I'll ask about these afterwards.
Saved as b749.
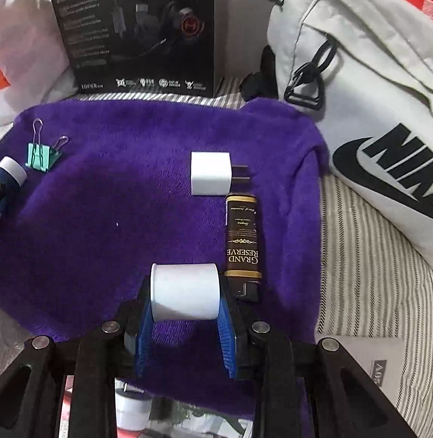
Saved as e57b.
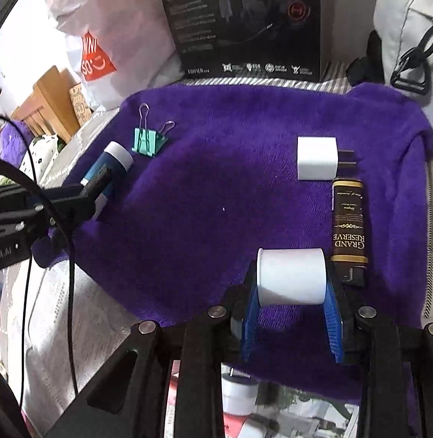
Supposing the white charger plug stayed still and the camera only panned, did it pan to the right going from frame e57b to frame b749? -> Yes.
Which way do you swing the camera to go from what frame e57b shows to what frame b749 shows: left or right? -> Right.
